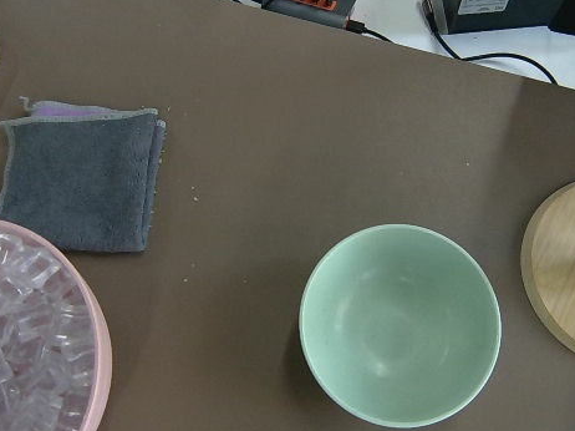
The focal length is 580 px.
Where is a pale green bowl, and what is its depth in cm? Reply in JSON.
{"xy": [400, 323], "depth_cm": 42.8}
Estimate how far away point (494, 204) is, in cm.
46.9
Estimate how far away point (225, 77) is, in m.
0.51
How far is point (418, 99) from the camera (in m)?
0.50
